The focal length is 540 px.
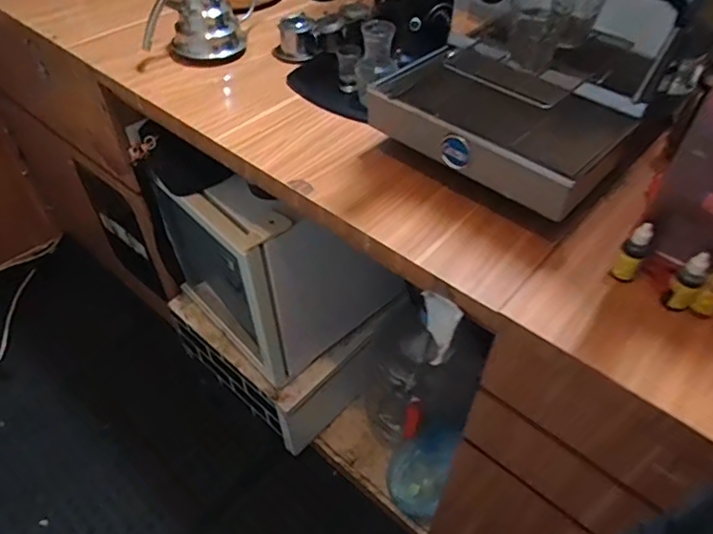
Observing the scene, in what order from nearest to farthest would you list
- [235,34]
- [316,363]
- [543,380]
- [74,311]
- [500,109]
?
[543,380], [500,109], [235,34], [316,363], [74,311]

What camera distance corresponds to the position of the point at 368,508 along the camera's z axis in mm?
1489

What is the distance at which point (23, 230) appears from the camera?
2095 mm

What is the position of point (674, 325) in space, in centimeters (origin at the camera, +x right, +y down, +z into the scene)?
(37.5, 6.9, 63.3)

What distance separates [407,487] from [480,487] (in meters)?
0.400

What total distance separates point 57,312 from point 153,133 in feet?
3.601

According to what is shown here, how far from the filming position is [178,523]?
1.444 m

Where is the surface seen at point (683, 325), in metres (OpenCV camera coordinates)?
(0.386, 0.069, 0.632)

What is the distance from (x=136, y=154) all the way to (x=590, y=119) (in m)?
0.871

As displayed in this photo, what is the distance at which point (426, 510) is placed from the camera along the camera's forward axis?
1242 mm

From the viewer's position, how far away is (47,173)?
167.1cm

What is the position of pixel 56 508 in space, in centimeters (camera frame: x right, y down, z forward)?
(-80.7, 65.1, 146.5)

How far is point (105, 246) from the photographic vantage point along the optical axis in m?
1.769

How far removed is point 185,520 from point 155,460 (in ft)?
0.657

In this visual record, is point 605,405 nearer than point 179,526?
Yes

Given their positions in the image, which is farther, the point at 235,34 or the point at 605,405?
the point at 235,34

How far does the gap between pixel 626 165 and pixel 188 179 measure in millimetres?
808

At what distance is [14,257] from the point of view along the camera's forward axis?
6.962 feet

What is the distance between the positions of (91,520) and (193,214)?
93.7 centimetres

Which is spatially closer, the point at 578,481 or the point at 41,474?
the point at 578,481

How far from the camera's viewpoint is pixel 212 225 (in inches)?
41.54

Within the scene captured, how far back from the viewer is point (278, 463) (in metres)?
1.529

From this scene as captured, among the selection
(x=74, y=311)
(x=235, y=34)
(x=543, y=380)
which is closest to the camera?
(x=543, y=380)
